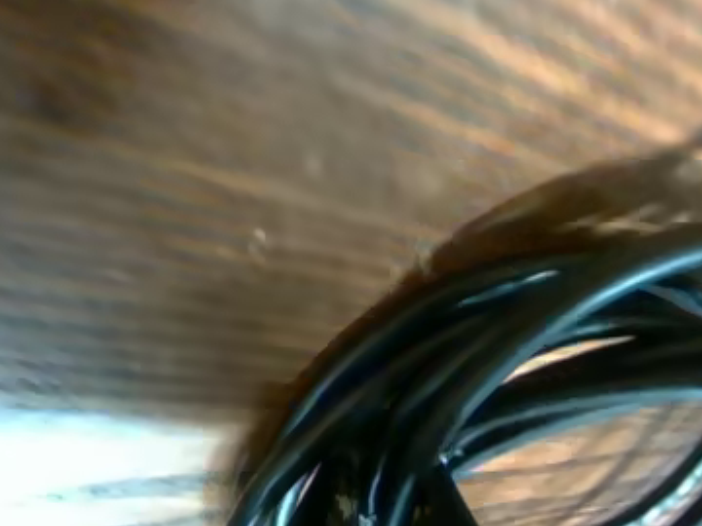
Prompt: how far away is point column 80, row 258 from the camera in this shot
Use metres. A rough figure will do. Answer in a sentence.
Response: The scene depth at point column 80, row 258 is 0.07m.

Prompt: Is point column 429, row 193 less than 0.1m away from where the picture was taken? Write 1 for yes and 0 for no.
Response: 1

Prompt: Along the viewing direction, how far away is point column 75, row 427? Use metres. A rough figure will do. Answer in a sentence.
Response: The camera is separated from point column 75, row 427 by 0.08m.

Prompt: Does point column 531, row 476 appear deeper in the image than point column 184, row 230? Write 1 for yes and 0 for no.
Response: 1

